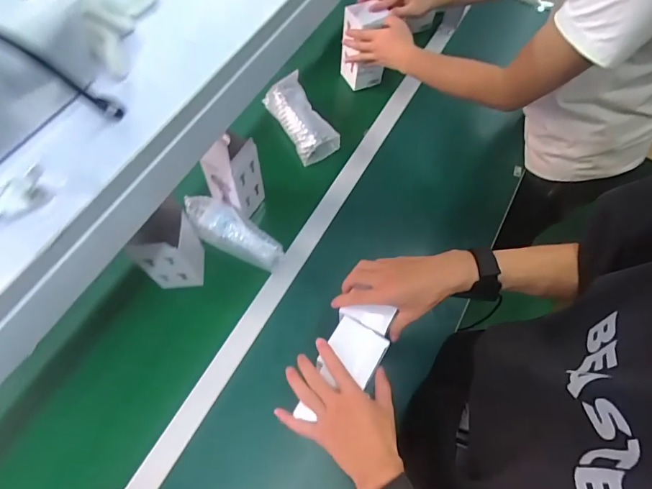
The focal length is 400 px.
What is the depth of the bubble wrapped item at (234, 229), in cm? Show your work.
Endpoints: (184, 200), (283, 255)
Physical size ≈ 20.5 cm
Apparent size = sqrt((283 - 184)^2 + (255 - 200)^2) = 113 px
Depth = focal length * physical size / apparent size = 400 * 20.5 / 113 = 72.6 cm
